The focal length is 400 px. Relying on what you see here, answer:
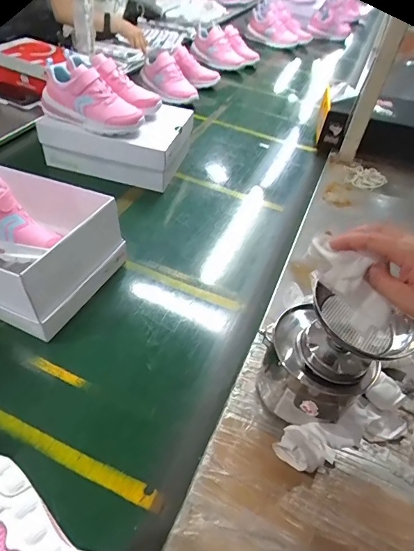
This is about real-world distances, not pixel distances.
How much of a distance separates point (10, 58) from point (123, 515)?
1.294m

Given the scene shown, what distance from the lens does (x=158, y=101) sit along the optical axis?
100.3cm

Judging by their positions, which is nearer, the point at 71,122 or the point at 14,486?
the point at 14,486

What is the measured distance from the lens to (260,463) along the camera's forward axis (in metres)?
0.512

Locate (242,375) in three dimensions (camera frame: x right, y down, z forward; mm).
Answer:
(54, 153, 608)

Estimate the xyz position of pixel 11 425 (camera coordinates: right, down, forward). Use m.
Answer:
(-0.266, 0.204, 0.539)

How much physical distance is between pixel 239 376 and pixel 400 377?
26.9 centimetres

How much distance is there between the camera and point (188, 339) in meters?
0.681

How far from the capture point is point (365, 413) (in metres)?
0.569

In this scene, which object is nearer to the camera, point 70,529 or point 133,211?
point 70,529

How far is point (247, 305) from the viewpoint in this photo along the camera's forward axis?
71.5cm

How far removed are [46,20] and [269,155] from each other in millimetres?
1381

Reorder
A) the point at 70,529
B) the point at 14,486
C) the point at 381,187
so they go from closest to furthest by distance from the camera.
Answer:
the point at 14,486
the point at 70,529
the point at 381,187

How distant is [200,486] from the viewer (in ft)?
1.579

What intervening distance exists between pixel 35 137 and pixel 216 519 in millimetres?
923

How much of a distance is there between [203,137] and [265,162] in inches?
9.05

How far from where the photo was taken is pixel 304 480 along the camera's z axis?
501 millimetres

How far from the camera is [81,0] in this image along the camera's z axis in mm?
1169

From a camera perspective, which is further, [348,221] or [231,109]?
[231,109]

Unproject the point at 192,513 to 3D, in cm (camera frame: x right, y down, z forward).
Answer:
(-1.7, 27.8, 46.1)

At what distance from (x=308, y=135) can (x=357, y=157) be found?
209 mm

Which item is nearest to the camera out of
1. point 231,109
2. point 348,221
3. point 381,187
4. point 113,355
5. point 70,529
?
point 70,529

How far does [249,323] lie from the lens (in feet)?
2.328
